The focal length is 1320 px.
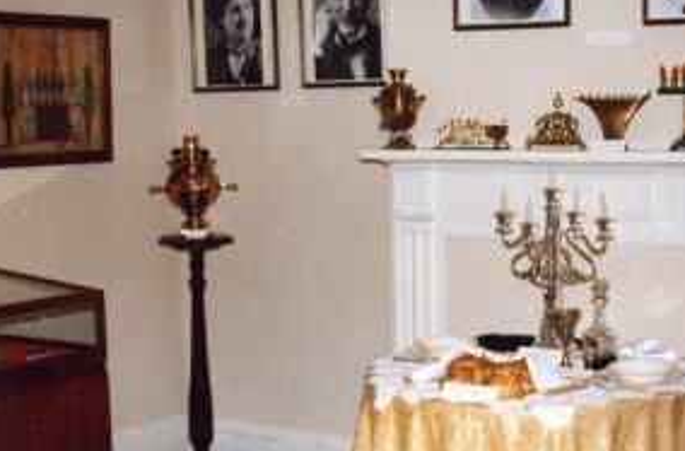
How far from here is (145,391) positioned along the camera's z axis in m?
5.96

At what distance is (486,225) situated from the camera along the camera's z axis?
15.9 ft

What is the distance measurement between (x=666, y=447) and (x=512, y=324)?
125 cm

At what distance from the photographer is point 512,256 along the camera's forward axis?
4.77 meters

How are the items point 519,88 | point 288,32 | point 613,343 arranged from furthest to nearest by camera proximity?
point 288,32 → point 519,88 → point 613,343

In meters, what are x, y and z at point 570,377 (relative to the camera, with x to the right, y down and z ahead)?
(0.68, 0.45, 3.90)

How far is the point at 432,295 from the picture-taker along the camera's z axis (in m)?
5.00

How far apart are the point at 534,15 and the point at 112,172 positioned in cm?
203

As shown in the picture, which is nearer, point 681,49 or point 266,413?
point 681,49

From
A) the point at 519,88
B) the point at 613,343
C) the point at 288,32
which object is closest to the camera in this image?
the point at 613,343

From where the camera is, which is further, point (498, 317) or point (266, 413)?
point (266, 413)

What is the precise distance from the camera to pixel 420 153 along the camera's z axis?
4.87m

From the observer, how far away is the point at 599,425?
11.8ft

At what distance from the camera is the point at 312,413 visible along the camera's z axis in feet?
19.0

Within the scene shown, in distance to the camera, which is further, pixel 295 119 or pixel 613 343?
pixel 295 119

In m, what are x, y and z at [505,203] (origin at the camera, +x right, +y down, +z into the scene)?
(0.58, -0.08, 4.68)

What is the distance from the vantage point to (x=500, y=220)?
441 centimetres

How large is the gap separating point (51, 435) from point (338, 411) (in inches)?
66.5

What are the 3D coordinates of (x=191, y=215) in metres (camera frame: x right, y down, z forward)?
(-0.62, -0.04, 5.55)

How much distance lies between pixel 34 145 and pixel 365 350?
1.58 meters

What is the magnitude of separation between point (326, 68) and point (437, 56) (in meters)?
0.71

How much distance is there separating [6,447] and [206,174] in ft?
5.55

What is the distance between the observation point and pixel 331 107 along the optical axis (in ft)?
18.3
